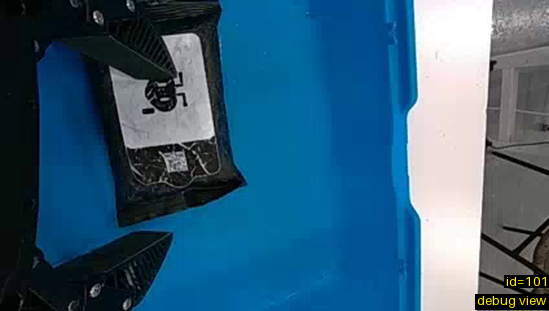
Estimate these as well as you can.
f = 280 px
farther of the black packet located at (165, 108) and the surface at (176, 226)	The surface at (176, 226)
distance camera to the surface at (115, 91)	17 centimetres
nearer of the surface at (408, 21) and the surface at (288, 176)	The surface at (408, 21)
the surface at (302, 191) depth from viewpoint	26 centimetres
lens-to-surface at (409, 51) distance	18 centimetres
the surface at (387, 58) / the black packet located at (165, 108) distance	15 centimetres
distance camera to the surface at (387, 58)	19 centimetres
